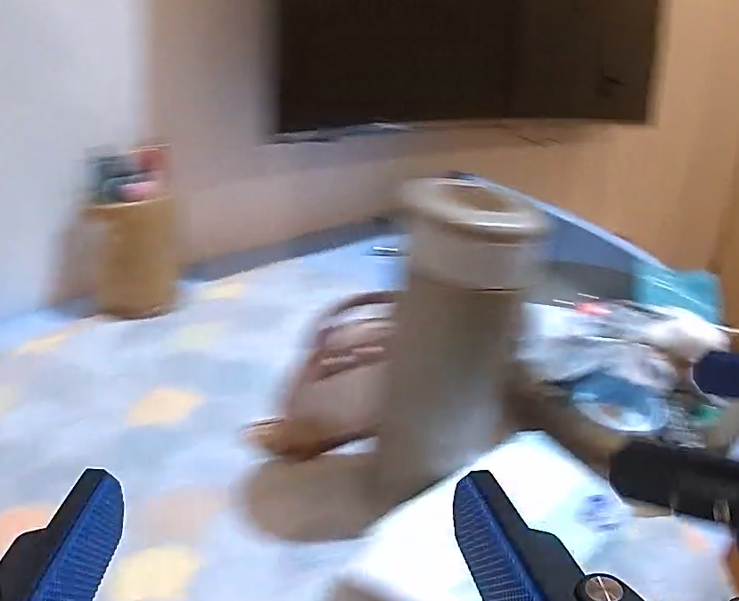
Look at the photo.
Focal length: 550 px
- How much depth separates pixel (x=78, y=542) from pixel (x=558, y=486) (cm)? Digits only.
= 20.4
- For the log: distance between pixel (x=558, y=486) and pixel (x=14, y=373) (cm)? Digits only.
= 41.7
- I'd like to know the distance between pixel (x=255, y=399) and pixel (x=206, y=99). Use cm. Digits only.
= 32.1
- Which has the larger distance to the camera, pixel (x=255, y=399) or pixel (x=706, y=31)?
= pixel (x=706, y=31)
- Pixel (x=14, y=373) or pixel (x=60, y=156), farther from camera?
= pixel (x=60, y=156)
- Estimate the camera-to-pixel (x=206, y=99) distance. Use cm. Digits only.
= 52.7
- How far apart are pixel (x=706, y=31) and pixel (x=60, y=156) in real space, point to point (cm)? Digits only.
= 184.7
